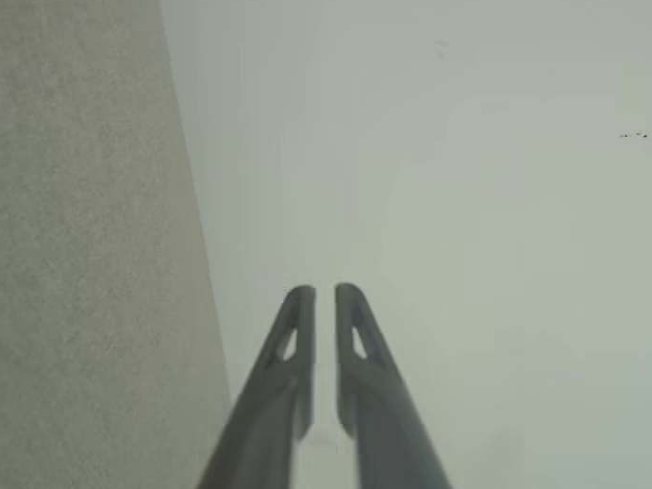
Q: Quick check: how far is the spot at <227, 65> from the spot at <96, 306>? Measure in centimeters.
A: 39.2 cm
Q: Quick check: how far is the spot at <79, 299> from the spot at <162, 300>? Measure in centimeters.
A: 9.0 cm
Q: Quick check: how far is the spot at <426, 135> from the spot at <317, 61>? Measure in centimeters.
A: 15.0 cm
Q: What's the range from the camera to the spot at <227, 65>? Measure in centimeters.
A: 54.0 cm
Q: Tell which is farther away: the spot at <593, 198> or the spot at <79, 299>.
A: the spot at <593, 198>
Q: What's the distance from my viewpoint to the spot at <426, 135>? Measure in centimeters.
A: 54.6 cm
Q: The spot at <96, 306> or the spot at <162, 300>, which one's closer?
A: the spot at <96, 306>
Q: Compute the depth of the spot at <317, 61> in camera coordinates. Measure in centimeters.
A: 52.7 cm
